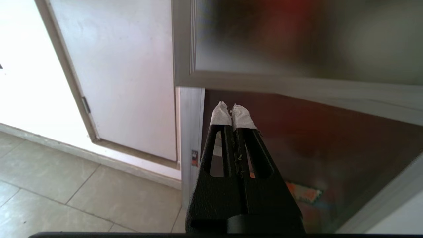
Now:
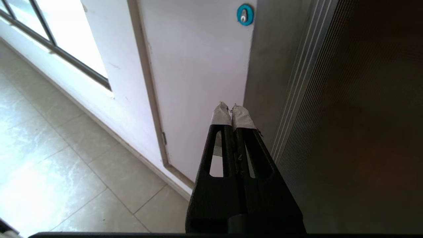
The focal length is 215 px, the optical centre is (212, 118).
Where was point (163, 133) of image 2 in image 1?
[83, 98]
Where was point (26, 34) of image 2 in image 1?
out of view
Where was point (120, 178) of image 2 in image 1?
[38, 174]
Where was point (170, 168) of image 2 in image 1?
[100, 142]
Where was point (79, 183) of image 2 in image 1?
out of view
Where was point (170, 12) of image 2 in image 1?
out of view
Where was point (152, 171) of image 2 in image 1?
[79, 156]
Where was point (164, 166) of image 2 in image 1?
[93, 141]
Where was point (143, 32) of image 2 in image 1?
out of view
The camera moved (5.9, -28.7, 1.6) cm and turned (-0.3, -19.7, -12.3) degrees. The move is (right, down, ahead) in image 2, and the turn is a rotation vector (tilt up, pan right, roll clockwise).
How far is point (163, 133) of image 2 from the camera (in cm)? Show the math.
In image 1: (83, 98)
Lens distortion: small
Without the rotation = (83, 98) rotated by (0.3, 19.7, 12.3) degrees = (175, 83)
Shift in y = 83 - 133 = -50 px
Pixels from centre = 83 - 118 = -35 px
Depth = (focal length * move down - pixels from centre * move ahead) / shift = (215 * (-28.7) - (-35) * 1.6) / (-50) = (-6170.5 - (-56)) / (-50) = -6114.5 / (-50) = 122.3 cm
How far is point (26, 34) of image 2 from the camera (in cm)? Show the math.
In image 1: out of view, so can't triangulate
Estimated depth: about 212.5 cm
